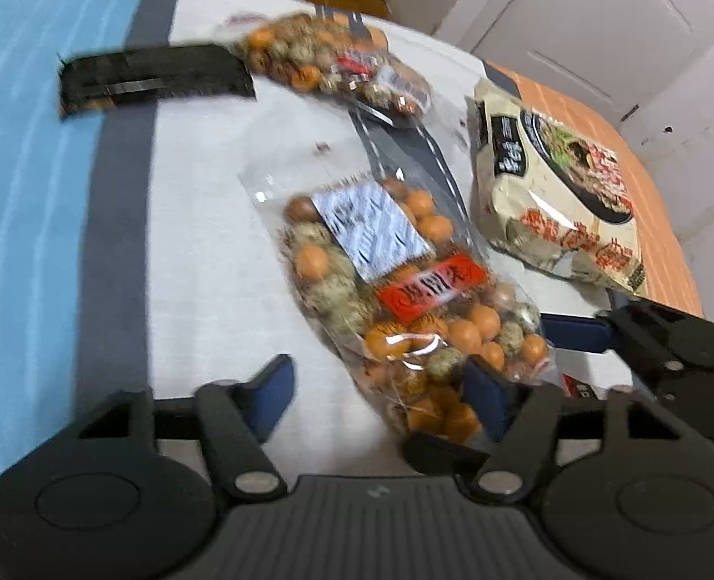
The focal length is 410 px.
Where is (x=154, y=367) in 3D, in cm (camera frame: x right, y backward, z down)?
(-8.1, -15.0, 3.2)

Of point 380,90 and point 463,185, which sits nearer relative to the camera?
point 380,90

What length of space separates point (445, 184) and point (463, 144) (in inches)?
2.19

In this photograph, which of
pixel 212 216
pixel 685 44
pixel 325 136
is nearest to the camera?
pixel 212 216

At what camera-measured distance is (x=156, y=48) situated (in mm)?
206

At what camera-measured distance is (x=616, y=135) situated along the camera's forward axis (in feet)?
1.57

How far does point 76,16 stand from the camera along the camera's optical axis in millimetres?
205

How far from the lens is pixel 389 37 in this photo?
0.33m

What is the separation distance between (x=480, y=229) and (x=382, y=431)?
137mm

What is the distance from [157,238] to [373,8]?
1481 mm

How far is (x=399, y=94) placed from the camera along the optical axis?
23.7 centimetres

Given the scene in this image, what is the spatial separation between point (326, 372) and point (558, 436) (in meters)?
0.11

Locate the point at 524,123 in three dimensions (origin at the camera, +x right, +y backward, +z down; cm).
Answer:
(12.5, -27.3, -12.4)

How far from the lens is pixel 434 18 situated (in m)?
1.05

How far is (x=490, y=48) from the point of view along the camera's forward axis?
3.509ft

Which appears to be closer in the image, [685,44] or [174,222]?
[174,222]

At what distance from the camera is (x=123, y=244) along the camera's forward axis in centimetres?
16.5

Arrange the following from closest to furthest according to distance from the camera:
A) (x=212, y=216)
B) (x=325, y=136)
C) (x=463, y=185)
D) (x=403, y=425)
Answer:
(x=403, y=425), (x=212, y=216), (x=325, y=136), (x=463, y=185)

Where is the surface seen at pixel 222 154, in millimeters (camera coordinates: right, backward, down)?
(-73, -206, -72)

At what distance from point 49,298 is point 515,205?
0.25m

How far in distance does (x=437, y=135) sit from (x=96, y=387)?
258 mm

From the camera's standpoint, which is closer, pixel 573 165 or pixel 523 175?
pixel 523 175

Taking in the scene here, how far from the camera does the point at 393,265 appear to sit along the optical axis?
0.18m
